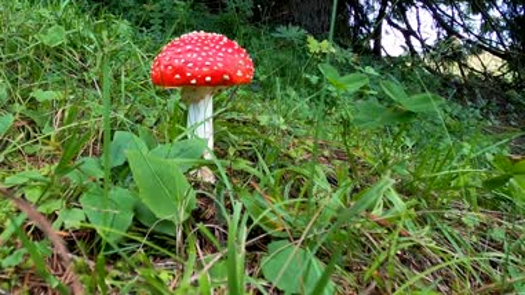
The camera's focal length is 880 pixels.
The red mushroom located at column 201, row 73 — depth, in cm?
89.3 cm
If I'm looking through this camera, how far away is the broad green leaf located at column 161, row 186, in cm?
78.2 cm
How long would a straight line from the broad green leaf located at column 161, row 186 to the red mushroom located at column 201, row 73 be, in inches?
6.2 in
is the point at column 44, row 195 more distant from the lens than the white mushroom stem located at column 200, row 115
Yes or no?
no
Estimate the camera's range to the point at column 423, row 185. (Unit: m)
0.958 m
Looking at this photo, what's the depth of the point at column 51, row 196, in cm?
80.3 cm
